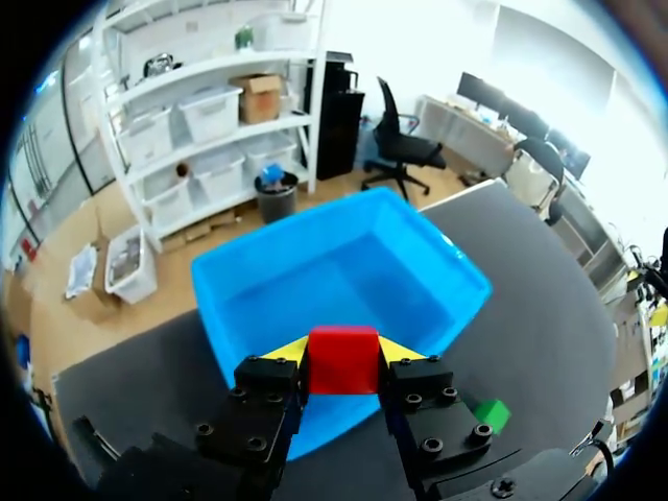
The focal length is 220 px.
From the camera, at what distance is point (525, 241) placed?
36.2cm

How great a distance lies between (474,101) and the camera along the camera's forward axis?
6.239 feet

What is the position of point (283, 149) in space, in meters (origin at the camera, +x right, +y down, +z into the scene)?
(-0.352, -0.619, 1.152)

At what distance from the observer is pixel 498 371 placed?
7.57 inches

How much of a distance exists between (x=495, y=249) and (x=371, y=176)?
1.525 meters

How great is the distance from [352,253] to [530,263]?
36.7 centimetres

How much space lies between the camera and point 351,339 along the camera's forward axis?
3.73 inches

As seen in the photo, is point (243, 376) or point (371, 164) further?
point (371, 164)

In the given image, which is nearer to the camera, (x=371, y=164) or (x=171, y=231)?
(x=171, y=231)

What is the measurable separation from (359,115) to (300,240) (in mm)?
1473

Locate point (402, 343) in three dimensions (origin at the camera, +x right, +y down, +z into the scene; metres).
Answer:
(0.060, 0.090, 0.207)

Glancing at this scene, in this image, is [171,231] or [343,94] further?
[343,94]

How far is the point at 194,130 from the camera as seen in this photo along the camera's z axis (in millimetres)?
701

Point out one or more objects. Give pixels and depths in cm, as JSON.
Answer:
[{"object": "blue box", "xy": [344, 277], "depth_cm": 25.0}, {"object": "red cube", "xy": [342, 360], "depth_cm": 9.2}, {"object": "green cube", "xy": [487, 413], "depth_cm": 13.7}]

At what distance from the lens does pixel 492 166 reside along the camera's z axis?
203.4 cm

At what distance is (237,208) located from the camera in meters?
1.298

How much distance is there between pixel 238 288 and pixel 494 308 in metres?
0.324

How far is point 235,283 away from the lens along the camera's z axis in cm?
19.9
